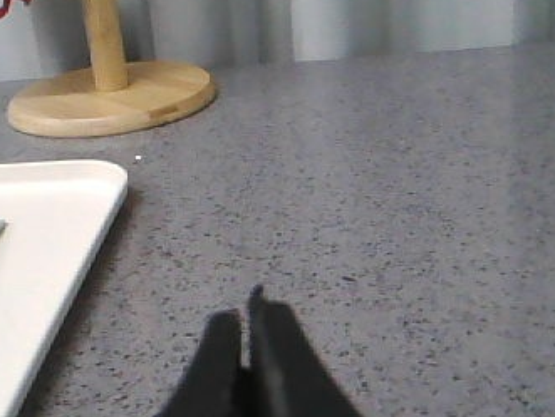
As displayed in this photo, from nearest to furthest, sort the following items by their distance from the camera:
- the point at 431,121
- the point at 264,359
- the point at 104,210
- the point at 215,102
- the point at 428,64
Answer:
the point at 264,359, the point at 104,210, the point at 431,121, the point at 215,102, the point at 428,64

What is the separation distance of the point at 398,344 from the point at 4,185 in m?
0.25

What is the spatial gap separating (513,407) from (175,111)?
336 millimetres

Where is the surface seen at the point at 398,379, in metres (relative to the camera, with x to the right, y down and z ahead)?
(0.040, 0.057, 0.285)

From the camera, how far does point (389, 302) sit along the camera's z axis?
0.33m

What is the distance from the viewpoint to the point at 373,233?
1.254ft

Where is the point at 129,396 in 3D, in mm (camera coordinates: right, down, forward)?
(-50, 64, 286)

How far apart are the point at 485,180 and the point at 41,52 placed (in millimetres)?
405

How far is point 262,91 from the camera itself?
598mm

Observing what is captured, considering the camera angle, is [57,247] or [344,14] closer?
[57,247]

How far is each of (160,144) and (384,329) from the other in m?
0.24

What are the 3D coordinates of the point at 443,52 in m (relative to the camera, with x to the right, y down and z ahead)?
(0.132, -0.124, 0.657)

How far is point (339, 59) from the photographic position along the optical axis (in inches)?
25.91

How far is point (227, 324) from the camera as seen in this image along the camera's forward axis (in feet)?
0.38

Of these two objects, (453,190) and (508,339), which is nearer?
(508,339)

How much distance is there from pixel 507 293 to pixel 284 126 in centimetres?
22.7

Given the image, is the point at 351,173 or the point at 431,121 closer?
the point at 351,173

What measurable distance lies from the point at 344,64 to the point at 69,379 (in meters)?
0.41

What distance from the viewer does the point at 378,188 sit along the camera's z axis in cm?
42.8

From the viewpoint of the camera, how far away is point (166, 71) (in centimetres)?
61.8

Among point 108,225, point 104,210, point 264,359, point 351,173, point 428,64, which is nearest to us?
point 264,359

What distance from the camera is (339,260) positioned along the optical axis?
361mm

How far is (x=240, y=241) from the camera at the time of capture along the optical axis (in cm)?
38.3
